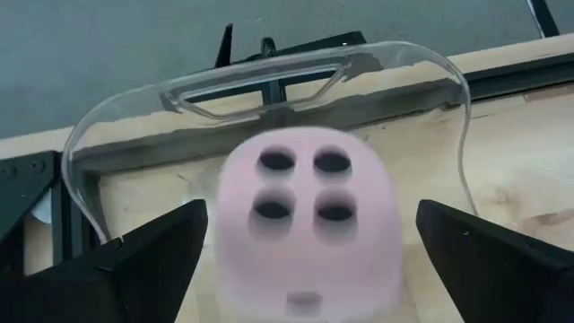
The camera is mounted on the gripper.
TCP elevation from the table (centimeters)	10
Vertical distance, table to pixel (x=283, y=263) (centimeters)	8
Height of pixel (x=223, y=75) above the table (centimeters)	9
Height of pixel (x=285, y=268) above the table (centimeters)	8
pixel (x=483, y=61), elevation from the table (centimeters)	0
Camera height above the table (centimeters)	21
